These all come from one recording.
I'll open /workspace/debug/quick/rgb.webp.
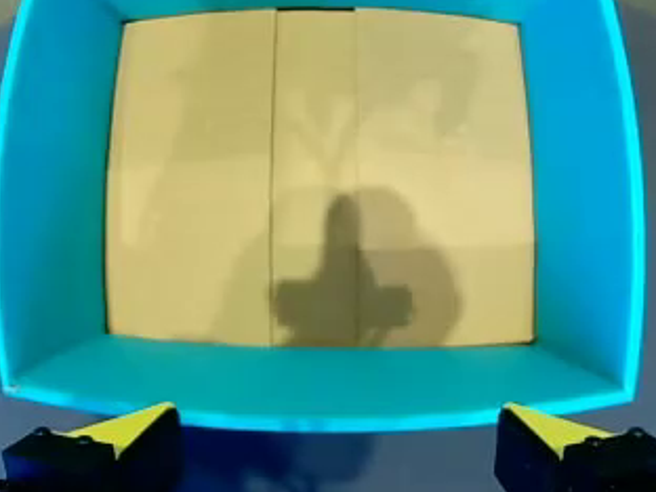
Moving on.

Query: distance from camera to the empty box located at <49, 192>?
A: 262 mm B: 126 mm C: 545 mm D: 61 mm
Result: A
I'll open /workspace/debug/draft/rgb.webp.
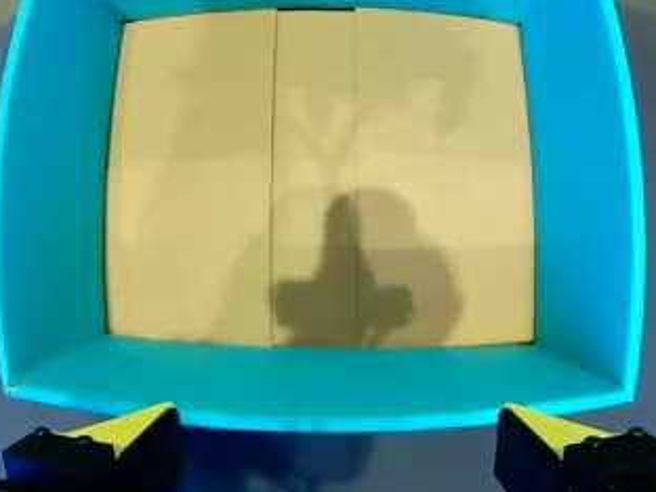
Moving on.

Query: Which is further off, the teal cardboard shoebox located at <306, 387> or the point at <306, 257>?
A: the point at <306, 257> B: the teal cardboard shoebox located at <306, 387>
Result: A
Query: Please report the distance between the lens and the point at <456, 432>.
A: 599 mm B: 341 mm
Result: B
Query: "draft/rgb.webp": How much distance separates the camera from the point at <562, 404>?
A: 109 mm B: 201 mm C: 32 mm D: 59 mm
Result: B
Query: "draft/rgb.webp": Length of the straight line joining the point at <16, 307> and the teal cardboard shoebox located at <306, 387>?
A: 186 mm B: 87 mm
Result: A
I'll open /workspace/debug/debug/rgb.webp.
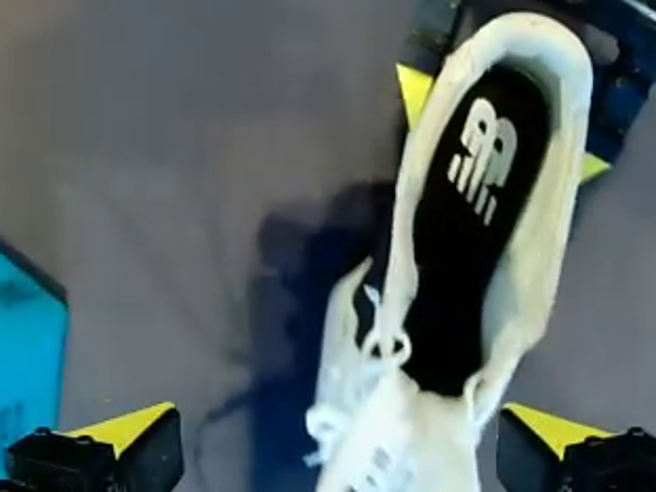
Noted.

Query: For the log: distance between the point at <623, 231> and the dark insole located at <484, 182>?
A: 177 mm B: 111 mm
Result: B
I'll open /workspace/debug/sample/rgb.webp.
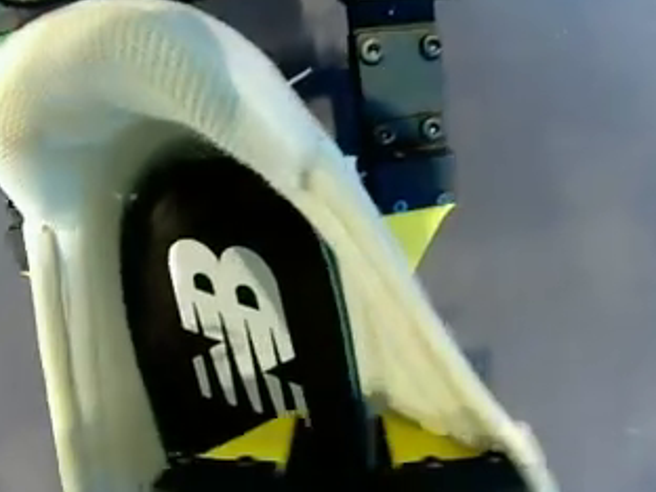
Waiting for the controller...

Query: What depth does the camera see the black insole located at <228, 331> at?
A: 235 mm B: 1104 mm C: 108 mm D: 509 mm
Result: C
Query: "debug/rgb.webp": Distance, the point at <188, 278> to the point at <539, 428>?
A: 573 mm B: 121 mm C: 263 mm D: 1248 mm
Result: C
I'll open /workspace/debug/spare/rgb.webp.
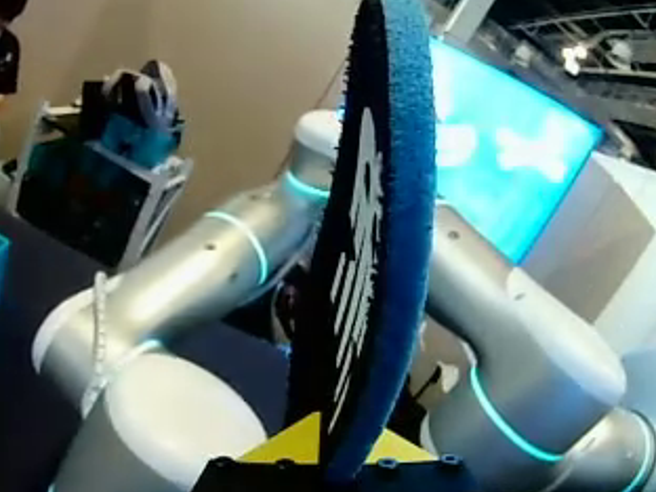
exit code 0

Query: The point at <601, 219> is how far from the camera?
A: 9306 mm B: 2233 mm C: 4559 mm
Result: B
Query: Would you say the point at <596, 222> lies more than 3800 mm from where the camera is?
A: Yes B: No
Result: B
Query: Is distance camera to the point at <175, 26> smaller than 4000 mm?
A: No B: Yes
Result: B
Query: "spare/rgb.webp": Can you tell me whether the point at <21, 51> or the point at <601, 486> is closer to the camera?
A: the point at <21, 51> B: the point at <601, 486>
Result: B
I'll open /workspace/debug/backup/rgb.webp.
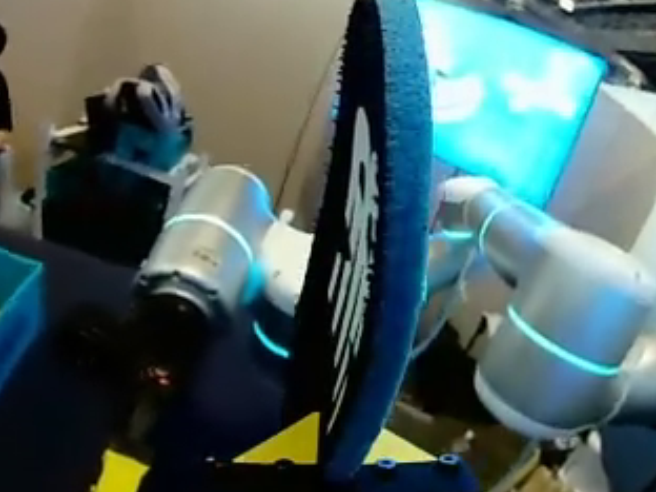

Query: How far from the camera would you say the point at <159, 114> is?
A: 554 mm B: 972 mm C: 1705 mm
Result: C
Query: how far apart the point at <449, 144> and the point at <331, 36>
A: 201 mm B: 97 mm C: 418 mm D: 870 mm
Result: D
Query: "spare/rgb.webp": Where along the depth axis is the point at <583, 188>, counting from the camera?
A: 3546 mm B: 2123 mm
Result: B
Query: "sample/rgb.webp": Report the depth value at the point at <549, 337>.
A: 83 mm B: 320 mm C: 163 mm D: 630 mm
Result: C
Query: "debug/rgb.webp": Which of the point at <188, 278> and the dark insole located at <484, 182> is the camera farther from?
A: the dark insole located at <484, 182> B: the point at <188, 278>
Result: B
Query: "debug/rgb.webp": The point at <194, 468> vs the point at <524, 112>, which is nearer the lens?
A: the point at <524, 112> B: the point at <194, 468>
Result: A
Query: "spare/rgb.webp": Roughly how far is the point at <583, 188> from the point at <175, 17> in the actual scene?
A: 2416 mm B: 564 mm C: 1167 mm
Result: A
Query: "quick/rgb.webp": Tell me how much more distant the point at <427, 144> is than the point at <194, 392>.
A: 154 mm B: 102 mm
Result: B
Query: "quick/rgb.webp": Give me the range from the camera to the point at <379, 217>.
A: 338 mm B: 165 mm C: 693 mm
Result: A
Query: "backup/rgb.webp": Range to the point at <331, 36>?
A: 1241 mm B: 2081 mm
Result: B
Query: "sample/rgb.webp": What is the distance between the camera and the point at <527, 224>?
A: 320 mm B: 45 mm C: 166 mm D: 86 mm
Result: C
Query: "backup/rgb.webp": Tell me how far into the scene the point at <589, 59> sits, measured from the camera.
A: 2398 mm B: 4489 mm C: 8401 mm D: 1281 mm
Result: D
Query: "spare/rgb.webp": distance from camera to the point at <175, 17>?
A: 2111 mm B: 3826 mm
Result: A
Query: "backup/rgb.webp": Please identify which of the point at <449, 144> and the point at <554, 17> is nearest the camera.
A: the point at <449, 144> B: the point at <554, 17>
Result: A
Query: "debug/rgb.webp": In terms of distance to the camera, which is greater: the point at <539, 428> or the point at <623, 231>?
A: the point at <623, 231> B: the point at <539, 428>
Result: A
